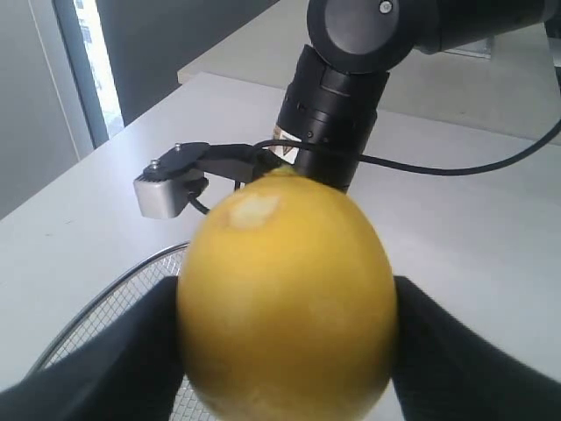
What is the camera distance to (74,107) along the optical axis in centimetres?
108.2

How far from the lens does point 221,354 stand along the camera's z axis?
89 millimetres

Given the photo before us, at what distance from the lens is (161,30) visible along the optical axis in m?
1.184

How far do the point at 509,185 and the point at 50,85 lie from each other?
3.195ft

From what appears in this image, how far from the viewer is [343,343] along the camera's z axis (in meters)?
0.088

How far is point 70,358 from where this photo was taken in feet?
0.252

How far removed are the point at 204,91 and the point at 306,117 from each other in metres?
0.550

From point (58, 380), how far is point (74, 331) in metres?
0.279

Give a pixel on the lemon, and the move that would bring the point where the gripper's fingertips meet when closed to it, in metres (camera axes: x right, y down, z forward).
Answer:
(284, 295), offset (-0.001, -0.011, -0.032)

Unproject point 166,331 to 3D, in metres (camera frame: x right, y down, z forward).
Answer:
(-0.025, 0.031, 0.097)

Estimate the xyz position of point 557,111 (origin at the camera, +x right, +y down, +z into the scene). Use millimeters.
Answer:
(465, -132, 727)

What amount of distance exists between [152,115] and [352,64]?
54.2cm

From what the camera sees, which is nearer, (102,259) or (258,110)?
(102,259)

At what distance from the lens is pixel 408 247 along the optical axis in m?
0.482

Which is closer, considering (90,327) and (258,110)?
(90,327)

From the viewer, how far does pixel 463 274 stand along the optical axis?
0.452 metres

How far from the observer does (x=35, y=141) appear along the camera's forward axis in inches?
40.82

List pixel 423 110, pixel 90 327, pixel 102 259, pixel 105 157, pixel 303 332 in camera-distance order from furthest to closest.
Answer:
pixel 423 110 → pixel 105 157 → pixel 102 259 → pixel 90 327 → pixel 303 332
